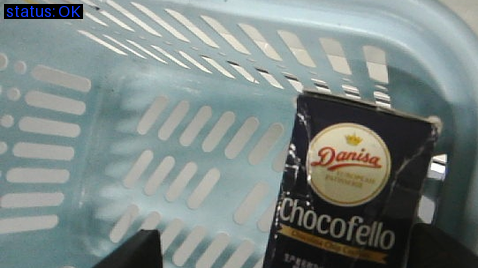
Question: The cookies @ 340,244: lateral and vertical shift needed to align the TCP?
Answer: Correction is 15 millimetres to the right and 8 millimetres up.

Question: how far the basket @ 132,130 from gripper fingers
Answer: Around 235 millimetres to the basket @ 132,130.

